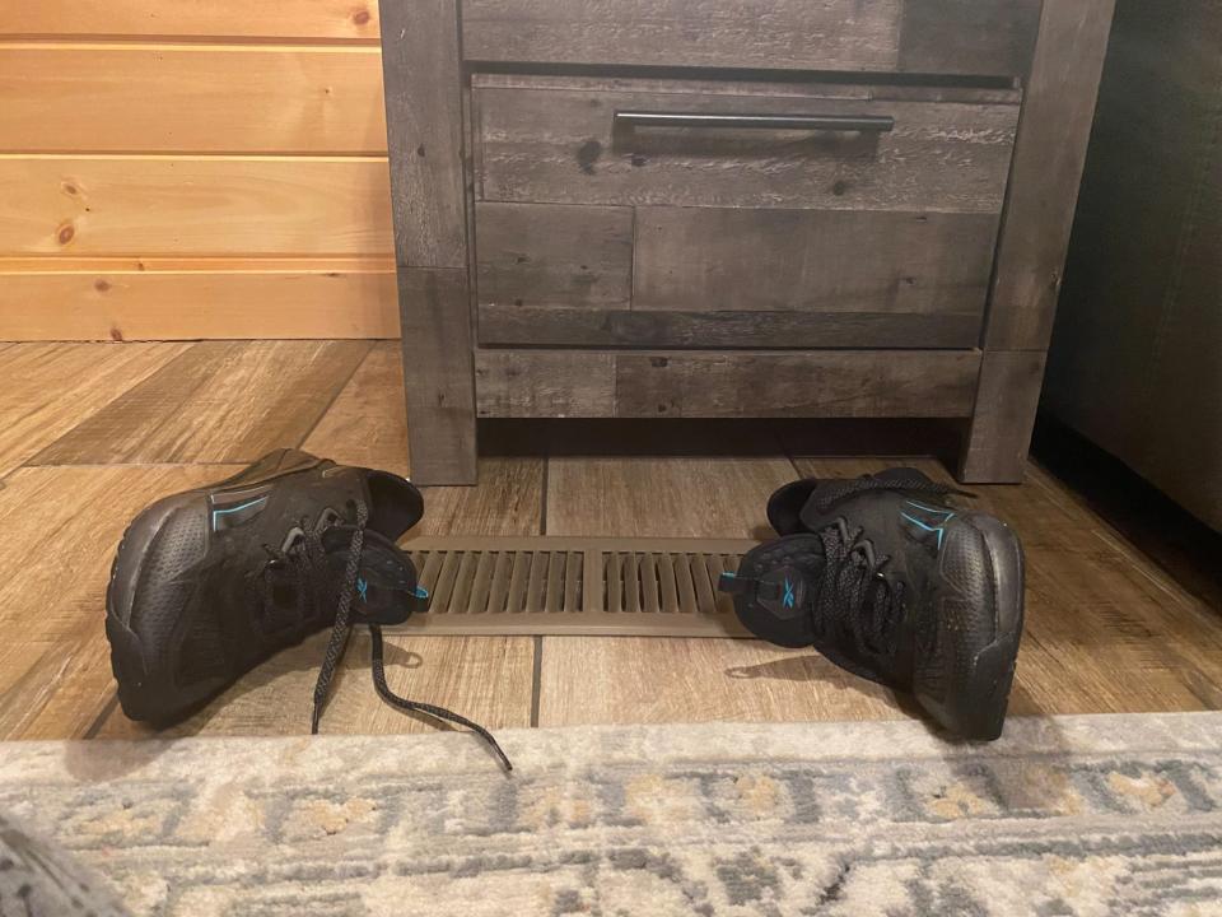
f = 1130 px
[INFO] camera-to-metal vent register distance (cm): 90.0
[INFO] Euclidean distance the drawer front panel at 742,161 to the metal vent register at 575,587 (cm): 40.4
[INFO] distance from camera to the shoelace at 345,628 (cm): 76.4
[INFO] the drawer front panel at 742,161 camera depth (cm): 99.6
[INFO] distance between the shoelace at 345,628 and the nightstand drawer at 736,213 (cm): 51.0
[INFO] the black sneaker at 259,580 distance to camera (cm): 77.0
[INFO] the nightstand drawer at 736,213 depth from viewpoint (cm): 101.4
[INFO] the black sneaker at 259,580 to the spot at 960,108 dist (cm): 71.1
